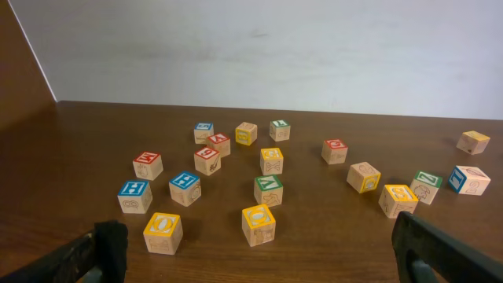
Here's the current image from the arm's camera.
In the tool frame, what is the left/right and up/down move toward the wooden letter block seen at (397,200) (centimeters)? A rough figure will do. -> 18 centimeters to the right; 13 centimeters down
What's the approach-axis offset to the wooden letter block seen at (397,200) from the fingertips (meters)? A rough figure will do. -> 0.18 meters
